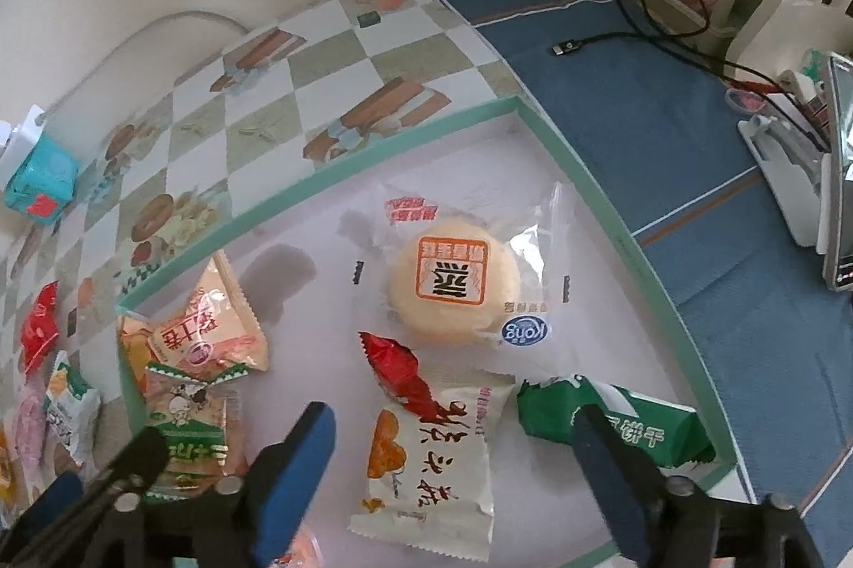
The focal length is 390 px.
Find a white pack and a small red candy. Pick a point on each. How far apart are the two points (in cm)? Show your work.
White pack: pixel (431, 476), depth ≈ 15.2 cm
Small red candy: pixel (399, 370), depth ≈ 15.1 cm
Gap across the image ≈ 4.9 cm
Depth gap = 15.2 − 15.1 = 0.1 cm
Total distance = √(gap across the image² + depth gap²) = √(4.9² + 0.1²) = 4.9 cm
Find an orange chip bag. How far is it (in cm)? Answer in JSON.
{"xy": [205, 337], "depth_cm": 16.6}
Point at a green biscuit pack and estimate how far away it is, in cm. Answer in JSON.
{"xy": [190, 426], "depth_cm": 14.0}
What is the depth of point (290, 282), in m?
0.206
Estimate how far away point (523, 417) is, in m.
0.144
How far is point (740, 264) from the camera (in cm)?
18.8
